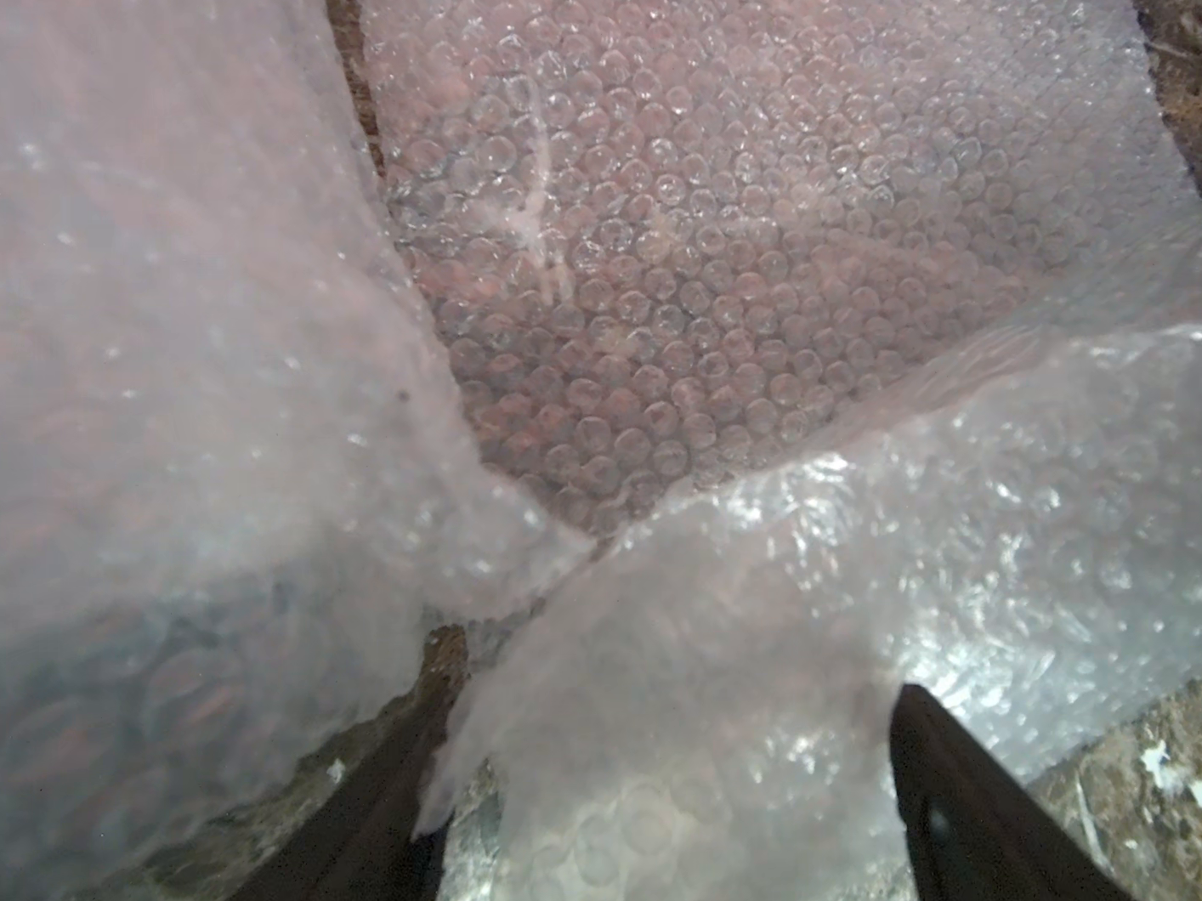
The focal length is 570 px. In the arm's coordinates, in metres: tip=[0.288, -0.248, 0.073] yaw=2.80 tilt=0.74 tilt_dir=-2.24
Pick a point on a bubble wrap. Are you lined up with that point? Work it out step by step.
Bubble wrap: pixel (756, 137)
Going straight down, the gripper lands at: (610, 650)
Gap right in the picture ~ 0.045 m
Gap up in the picture ~ 0.145 m
Picture right, in the arm's axes = (cos(yaw), sin(yaw)) = (cos(2.80), sin(2.80)) = (-0.942, 0.335)
Picture up, in the arm's axes = (-sin(yaw), cos(yaw)) = (-0.335, -0.942)
Move = gap right * picture right + gap up * picture up = 0.045 * (-0.942, 0.335) + 0.145 * (-0.335, -0.942) = (-0.091, -0.122) m
New position = tip + move = (0.288, -0.248) + (-0.091, -0.122) = (0.197, -0.370) m
Distance to move = sqrt((-0.091)**2 + (-0.122)**2) = 0.152 m
Lined up (within 0.02 m)? 0.152 >= 0.02, so no
